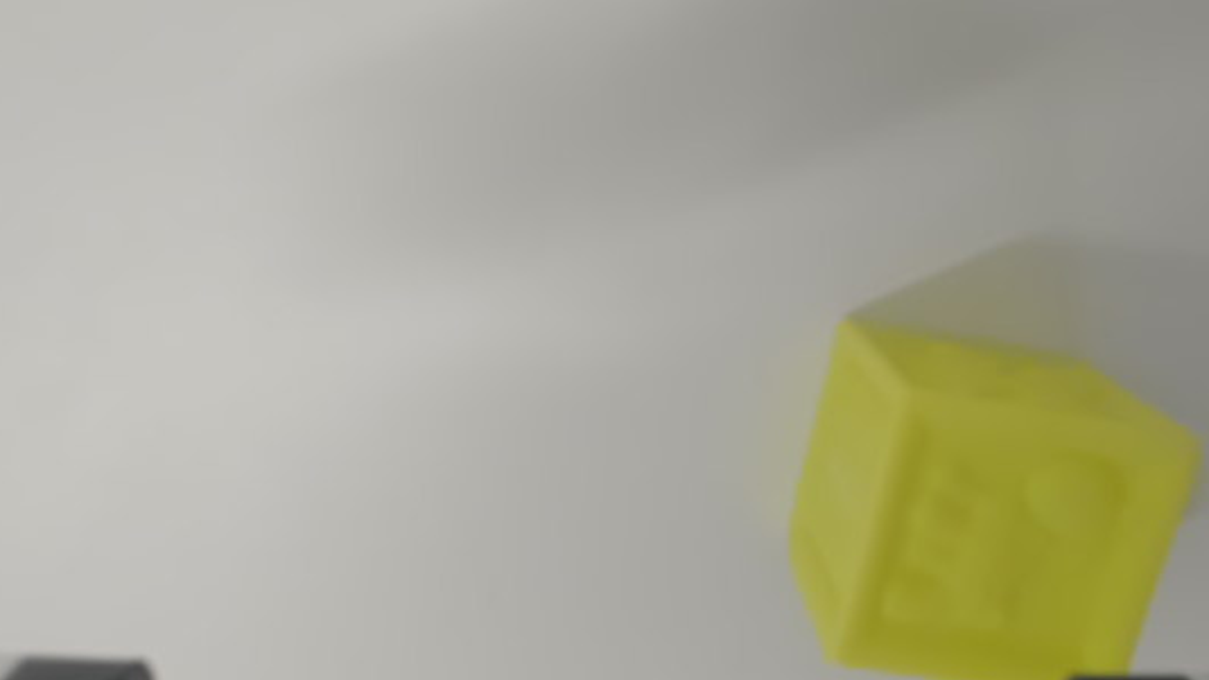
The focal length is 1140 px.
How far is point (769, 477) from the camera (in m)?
0.258
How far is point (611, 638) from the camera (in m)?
0.269
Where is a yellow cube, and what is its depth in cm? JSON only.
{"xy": [993, 500], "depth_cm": 20.4}
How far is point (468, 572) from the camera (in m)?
0.264
